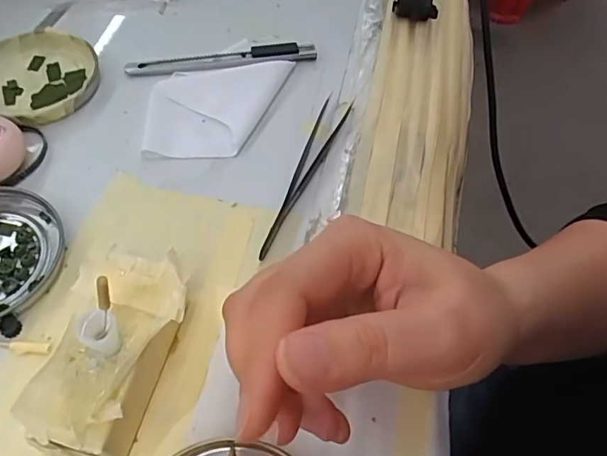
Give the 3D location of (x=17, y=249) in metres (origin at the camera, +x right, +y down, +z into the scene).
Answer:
(-0.146, 0.011, 0.261)

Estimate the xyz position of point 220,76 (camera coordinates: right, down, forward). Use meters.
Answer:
(-0.054, -0.099, 0.333)

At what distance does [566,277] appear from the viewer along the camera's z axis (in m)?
0.250

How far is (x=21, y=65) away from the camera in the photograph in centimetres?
33.7

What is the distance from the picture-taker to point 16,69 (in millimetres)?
335

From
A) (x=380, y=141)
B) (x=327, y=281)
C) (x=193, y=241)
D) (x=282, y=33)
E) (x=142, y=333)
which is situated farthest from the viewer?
(x=282, y=33)

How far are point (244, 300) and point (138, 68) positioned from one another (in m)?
0.223

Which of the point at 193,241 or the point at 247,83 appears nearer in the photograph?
the point at 193,241

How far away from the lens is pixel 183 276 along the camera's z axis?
222 millimetres

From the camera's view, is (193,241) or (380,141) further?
(380,141)

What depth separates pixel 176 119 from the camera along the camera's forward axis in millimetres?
317

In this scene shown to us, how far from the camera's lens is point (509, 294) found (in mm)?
204

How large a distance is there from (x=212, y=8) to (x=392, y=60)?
14.4 centimetres

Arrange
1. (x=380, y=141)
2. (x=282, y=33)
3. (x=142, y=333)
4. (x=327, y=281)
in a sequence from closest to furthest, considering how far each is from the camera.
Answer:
(x=327, y=281) → (x=142, y=333) → (x=380, y=141) → (x=282, y=33)

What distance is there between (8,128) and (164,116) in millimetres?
85

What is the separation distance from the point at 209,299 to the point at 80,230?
0.269 feet

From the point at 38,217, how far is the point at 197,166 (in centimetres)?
8.8

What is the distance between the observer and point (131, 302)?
0.699 ft

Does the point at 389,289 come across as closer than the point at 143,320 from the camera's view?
Yes

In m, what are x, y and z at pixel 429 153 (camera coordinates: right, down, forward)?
(0.076, -0.045, 0.306)

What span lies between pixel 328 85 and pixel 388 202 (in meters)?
0.100

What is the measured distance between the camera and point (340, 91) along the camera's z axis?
33.7 centimetres

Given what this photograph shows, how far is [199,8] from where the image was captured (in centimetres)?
38.1
